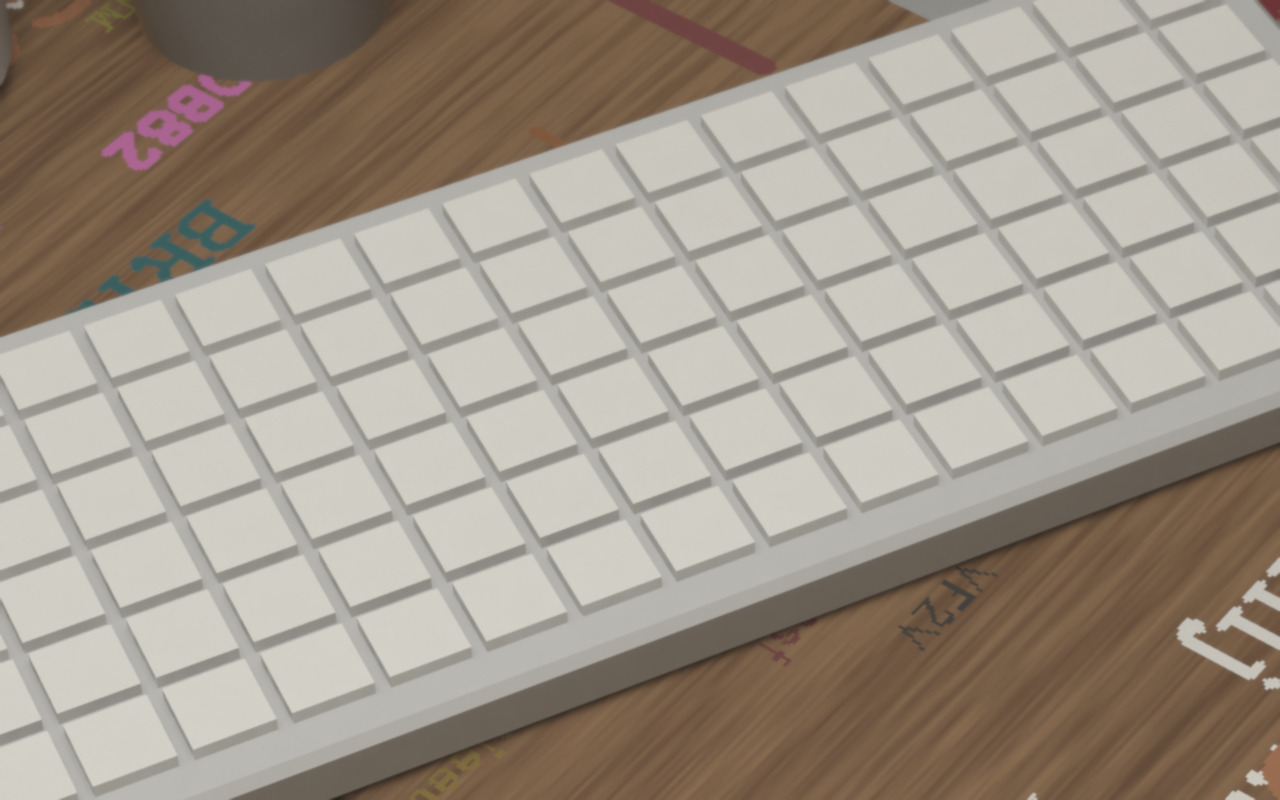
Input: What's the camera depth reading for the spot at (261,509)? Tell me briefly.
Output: 33.6 inches.
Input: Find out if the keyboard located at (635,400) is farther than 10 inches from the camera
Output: yes
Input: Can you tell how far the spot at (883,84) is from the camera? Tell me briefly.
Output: It's roughly 36.7 inches from the lens.
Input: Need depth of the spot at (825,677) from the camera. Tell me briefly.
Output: 33.1 inches, roughly.
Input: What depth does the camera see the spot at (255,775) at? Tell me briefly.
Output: 32.0 inches from the camera.
